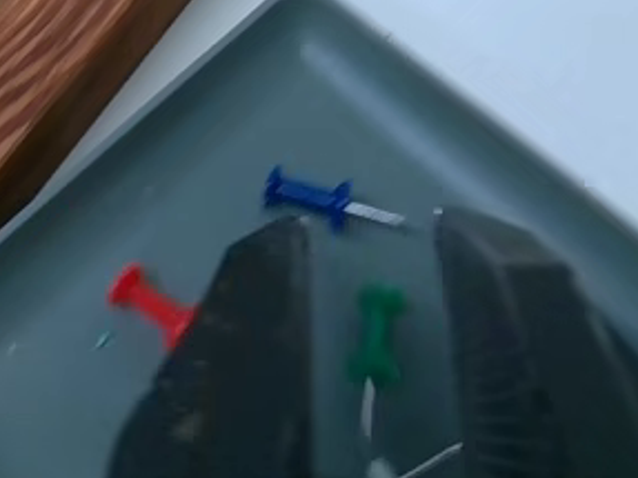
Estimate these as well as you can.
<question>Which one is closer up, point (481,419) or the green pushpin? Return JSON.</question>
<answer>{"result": "point (481,419)"}</answer>
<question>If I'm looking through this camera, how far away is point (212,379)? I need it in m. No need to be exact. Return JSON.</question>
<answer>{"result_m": 0.07}</answer>
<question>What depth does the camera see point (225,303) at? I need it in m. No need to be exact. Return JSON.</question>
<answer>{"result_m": 0.08}</answer>
